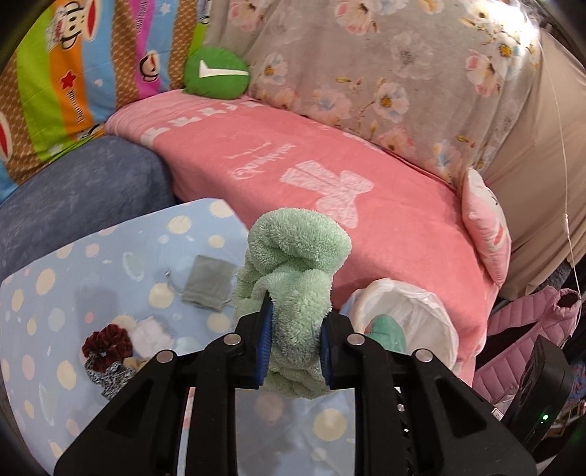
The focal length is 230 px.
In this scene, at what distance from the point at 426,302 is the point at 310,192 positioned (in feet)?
1.243

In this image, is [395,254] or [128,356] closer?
[128,356]

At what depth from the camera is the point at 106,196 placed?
1.502ft

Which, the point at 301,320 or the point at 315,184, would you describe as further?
the point at 315,184

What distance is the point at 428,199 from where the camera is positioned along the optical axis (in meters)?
0.724

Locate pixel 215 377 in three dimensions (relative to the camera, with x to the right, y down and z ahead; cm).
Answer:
(-2.4, 4.3, 5.7)

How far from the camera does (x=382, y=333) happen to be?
0.538 feet

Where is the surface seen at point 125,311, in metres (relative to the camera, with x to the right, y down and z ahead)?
(-0.267, 0.117, 0.269)

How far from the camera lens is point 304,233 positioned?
0.120 metres

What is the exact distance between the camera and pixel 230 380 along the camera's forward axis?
0.204 feet

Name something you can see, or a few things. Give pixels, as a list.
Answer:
- table [55,330]

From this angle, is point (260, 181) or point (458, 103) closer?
point (260, 181)

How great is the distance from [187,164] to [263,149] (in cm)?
23.2

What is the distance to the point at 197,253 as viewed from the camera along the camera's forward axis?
0.390 m

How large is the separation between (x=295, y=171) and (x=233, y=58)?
87.3cm

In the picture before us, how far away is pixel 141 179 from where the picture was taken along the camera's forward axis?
22.11 inches

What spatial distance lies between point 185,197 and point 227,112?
41.4 centimetres

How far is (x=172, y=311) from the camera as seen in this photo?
0.988 ft
